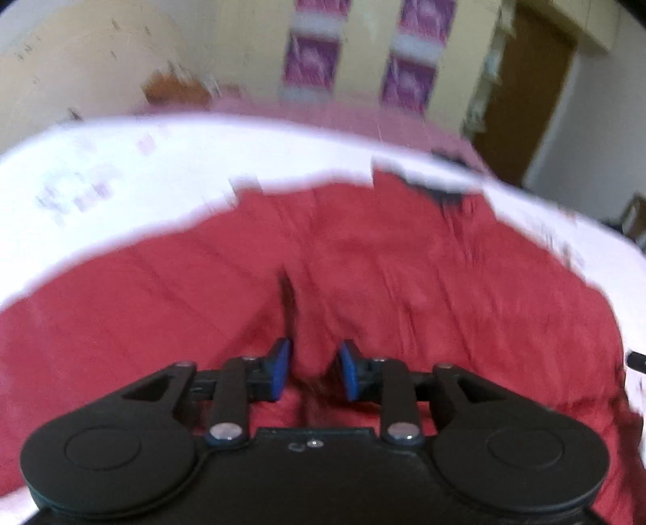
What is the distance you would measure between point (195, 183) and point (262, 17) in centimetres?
214.9

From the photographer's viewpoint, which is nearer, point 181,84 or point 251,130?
point 251,130

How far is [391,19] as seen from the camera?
1513 mm

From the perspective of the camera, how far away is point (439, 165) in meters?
0.49

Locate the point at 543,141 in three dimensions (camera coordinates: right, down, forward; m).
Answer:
(2.455, -1.419, 2.286)

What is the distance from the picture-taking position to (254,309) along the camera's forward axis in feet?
0.66

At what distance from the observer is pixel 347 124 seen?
54.31 inches

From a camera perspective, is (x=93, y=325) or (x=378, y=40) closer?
(x=93, y=325)

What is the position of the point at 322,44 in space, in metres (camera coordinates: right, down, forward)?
(0.065, -1.661, 1.717)

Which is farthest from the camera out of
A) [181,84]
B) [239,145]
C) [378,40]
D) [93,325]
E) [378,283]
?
[378,40]

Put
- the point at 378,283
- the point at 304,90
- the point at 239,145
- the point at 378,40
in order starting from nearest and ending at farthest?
the point at 378,283 < the point at 239,145 < the point at 378,40 < the point at 304,90

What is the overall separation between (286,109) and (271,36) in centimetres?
84.2

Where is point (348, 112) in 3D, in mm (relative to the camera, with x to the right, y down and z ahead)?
(199, -925, 1550)

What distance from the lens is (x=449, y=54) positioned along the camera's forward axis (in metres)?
1.63

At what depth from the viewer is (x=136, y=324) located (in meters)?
0.18

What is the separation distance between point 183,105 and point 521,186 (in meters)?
3.35

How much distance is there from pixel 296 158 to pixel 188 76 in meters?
1.50

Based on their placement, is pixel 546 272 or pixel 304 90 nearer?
pixel 546 272

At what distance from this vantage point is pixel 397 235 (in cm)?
28.3

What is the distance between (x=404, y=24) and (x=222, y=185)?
2.19 meters

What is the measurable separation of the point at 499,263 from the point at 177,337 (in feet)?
1.06

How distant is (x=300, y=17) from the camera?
5.135ft

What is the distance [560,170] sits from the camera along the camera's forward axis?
6.930 feet
